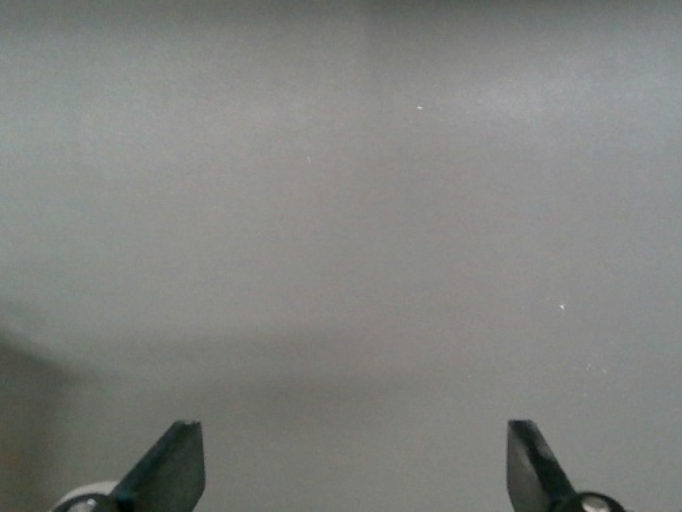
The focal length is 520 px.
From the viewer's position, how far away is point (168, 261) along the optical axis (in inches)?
23.72

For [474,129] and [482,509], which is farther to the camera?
[482,509]

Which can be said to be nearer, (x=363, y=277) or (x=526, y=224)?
(x=526, y=224)

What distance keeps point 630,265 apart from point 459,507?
0.33 m

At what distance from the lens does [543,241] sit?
531 mm

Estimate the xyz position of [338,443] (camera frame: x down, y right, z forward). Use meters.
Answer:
(0.216, -0.002, 0.602)

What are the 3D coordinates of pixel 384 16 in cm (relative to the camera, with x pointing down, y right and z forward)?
(-24.2, 4.4, 52.5)

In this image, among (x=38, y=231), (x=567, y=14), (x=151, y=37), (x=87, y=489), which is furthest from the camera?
(x=87, y=489)

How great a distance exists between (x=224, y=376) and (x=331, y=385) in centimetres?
12.5

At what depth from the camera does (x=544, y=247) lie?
532 millimetres

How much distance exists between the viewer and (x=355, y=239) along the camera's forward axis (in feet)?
1.85

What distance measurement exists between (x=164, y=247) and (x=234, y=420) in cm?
21.5

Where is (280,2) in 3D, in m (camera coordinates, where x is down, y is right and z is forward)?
(-0.261, -0.062, 0.540)

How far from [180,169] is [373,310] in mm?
261

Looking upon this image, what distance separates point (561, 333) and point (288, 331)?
0.30m

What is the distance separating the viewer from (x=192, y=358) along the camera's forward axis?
0.62 metres

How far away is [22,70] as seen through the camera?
23.51 inches

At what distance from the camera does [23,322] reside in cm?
64.4

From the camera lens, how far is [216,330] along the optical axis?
0.60m

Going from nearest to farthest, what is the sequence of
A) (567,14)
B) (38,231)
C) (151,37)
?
(567,14) → (151,37) → (38,231)

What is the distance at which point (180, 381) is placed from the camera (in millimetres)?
623

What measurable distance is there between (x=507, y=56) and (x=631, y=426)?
415 millimetres

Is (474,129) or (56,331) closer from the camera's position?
(474,129)
